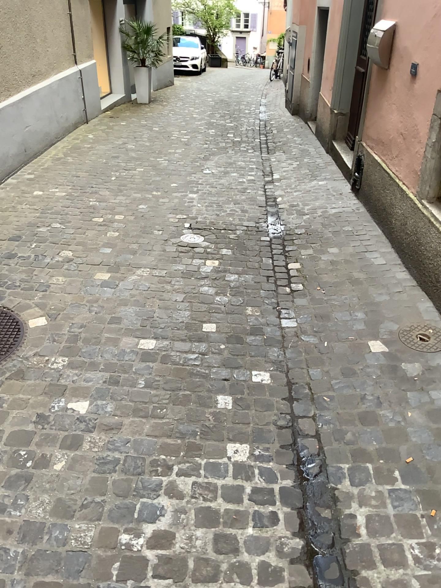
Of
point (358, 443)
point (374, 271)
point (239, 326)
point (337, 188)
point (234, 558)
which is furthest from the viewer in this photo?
point (337, 188)

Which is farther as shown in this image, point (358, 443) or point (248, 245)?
point (248, 245)

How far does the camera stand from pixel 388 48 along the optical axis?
375 cm

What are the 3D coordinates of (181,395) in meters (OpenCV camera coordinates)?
(-0.18, 0.50, 2.28)

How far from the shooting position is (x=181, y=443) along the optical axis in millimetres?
2018

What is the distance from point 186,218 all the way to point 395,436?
2724 millimetres

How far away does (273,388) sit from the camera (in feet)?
7.70

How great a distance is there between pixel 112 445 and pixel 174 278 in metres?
1.48

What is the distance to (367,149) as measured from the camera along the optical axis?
4.32m

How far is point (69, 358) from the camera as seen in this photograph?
97.5 inches

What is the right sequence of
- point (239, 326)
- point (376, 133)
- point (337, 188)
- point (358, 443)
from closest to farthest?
point (358, 443) < point (239, 326) < point (376, 133) < point (337, 188)

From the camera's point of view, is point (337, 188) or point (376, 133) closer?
point (376, 133)

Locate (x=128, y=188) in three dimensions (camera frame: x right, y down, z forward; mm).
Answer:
(-910, -993, 4871)

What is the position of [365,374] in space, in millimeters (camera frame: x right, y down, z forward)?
(718, 428, 2402)

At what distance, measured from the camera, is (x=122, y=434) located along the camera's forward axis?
205cm

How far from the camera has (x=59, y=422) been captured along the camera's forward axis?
6.82 feet

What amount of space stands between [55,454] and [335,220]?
308 cm

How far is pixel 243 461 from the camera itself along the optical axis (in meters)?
1.95

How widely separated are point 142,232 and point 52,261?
2.64ft

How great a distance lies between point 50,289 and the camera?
121 inches

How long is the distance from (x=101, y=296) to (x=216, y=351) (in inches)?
34.9

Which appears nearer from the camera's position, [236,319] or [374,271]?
[236,319]

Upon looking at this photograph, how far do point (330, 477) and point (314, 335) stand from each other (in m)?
0.96
